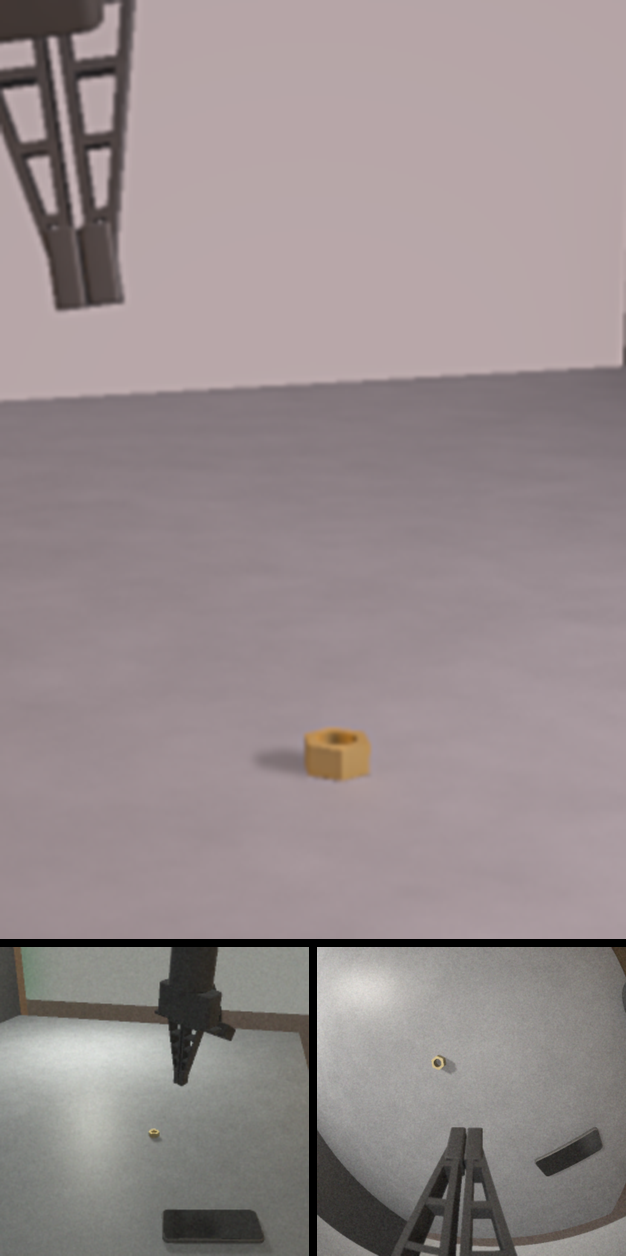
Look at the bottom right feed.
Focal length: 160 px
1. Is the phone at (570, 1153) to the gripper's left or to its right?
Right.
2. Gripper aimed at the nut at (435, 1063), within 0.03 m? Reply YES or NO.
NO.
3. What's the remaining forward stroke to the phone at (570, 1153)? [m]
0.096 m.
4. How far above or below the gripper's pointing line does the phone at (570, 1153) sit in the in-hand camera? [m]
Down by 0.152 m.
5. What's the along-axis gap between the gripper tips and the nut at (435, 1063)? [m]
0.149 m.
